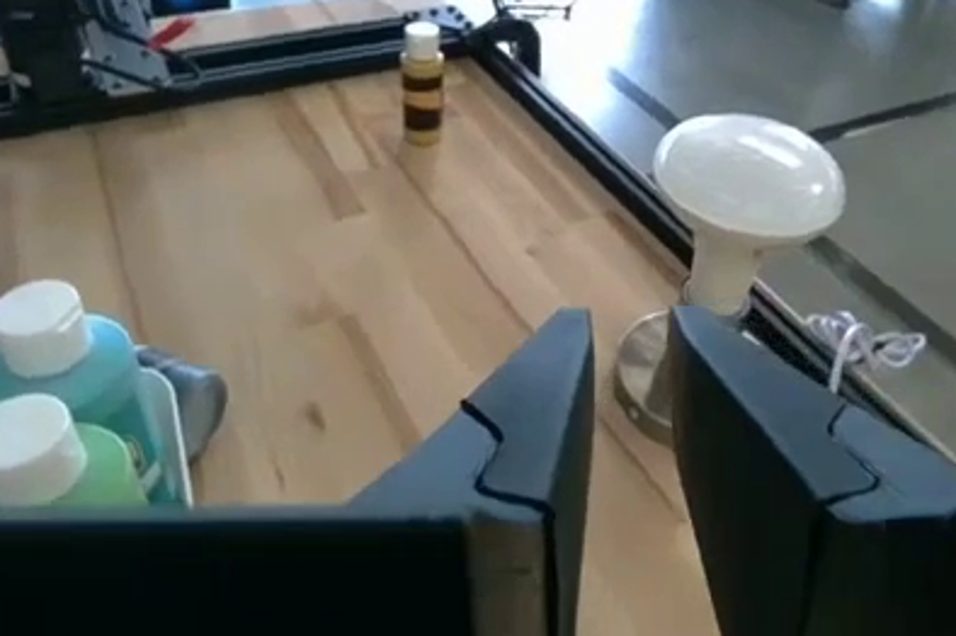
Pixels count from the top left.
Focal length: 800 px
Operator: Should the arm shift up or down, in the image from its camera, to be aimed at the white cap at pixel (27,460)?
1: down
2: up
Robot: 1
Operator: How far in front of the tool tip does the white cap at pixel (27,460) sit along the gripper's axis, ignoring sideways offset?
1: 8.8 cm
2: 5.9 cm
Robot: 1
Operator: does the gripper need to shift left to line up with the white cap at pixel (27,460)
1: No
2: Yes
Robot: 2
